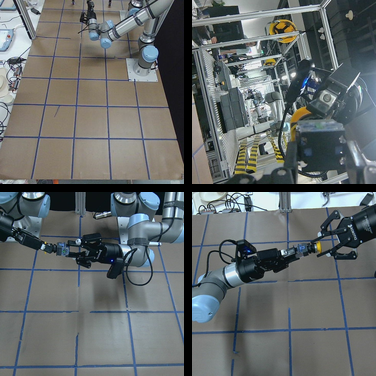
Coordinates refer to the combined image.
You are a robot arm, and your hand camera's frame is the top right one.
Input: Need to align with the block @ 319,142: what's my horizontal and vertical correction?
Output: left 0.2 centimeters, up 1.7 centimeters
Input: How much distance separates the camera from the block @ 319,142?
Output: about 13.9 centimeters
